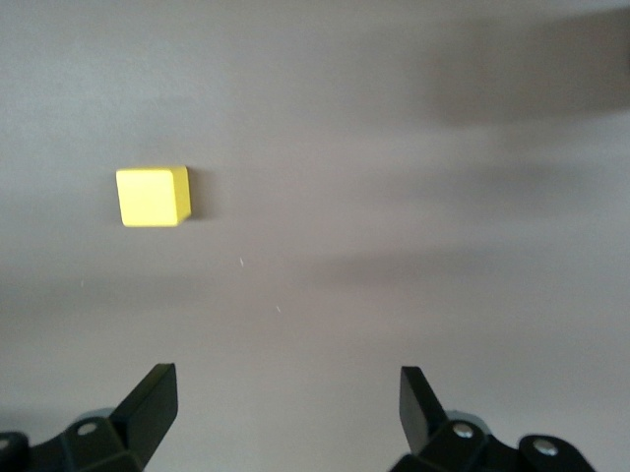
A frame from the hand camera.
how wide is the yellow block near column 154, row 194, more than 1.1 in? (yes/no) Yes
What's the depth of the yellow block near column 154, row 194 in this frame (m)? 0.337
